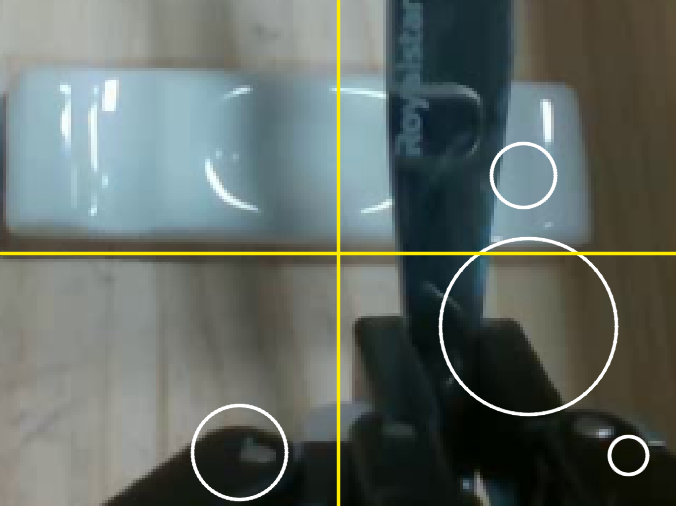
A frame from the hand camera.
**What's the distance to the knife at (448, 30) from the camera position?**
175 millimetres.

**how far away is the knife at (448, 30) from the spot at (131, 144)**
85 millimetres.

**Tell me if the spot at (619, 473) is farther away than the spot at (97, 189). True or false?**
False.

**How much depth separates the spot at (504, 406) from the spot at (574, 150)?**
106 millimetres.

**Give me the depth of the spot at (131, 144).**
241 millimetres.

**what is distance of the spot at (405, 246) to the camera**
181 millimetres.

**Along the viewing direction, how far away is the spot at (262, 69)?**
262 millimetres.

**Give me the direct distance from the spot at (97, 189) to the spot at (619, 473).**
136 millimetres.

